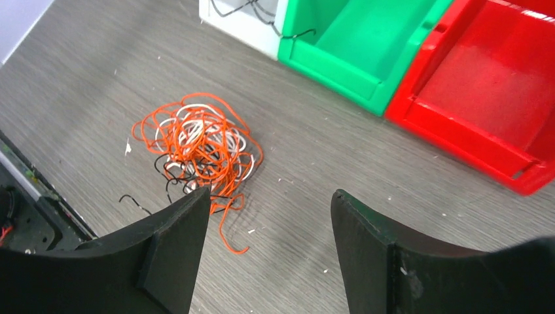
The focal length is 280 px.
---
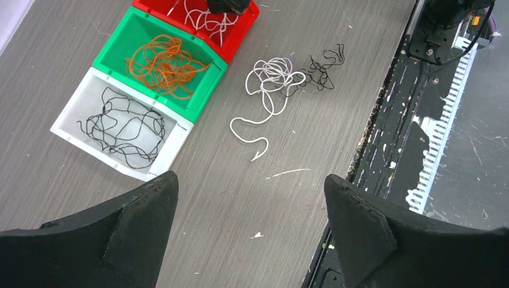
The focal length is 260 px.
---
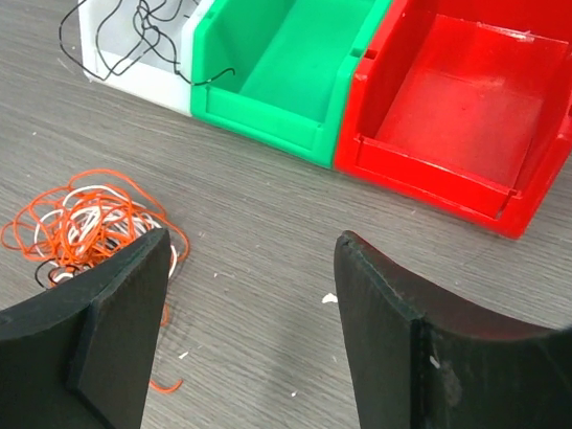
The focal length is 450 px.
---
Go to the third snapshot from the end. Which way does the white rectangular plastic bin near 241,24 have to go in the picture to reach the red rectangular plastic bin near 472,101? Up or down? Down.
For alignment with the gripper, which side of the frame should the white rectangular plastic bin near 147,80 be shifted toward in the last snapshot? Right.
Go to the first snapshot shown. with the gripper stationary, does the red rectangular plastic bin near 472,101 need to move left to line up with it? Yes.
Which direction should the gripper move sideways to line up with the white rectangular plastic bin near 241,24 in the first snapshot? Left.
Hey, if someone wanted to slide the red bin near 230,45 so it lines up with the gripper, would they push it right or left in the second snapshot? Right.
